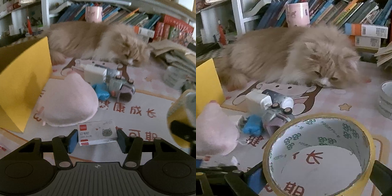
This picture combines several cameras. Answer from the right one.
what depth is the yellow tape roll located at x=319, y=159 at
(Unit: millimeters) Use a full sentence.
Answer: In camera coordinates, the yellow tape roll located at x=319, y=159 has a depth of 240 millimeters.
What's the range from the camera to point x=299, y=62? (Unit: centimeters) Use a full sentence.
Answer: In camera coordinates, point x=299, y=62 has a depth of 42.6 centimeters.
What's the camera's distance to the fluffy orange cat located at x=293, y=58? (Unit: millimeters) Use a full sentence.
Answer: Along the camera's viewing axis, the fluffy orange cat located at x=293, y=58 is 444 millimeters out.
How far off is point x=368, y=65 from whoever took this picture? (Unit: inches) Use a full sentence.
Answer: Point x=368, y=65 appears at a camera distance of 20.2 inches.
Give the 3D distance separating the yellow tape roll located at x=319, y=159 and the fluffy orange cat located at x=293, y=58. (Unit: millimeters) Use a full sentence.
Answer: The distance from the yellow tape roll located at x=319, y=159 to the fluffy orange cat located at x=293, y=58 is 282 millimeters.
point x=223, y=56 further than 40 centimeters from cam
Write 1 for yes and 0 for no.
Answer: 1
